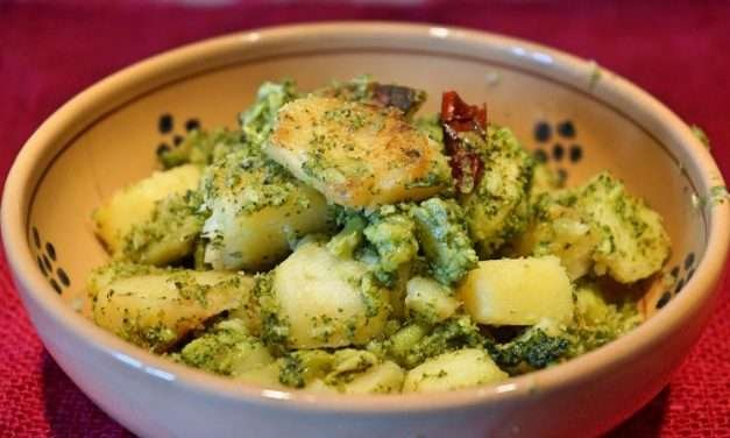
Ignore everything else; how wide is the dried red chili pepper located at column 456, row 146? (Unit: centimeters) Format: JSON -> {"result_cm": 1.0}
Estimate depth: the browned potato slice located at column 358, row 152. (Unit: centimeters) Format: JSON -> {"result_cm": 36.3}
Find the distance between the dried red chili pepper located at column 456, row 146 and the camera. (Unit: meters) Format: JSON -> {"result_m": 0.387}
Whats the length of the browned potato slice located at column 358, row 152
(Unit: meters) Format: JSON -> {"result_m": 0.044}
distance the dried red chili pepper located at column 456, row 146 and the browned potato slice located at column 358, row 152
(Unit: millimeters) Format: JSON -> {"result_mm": 35}
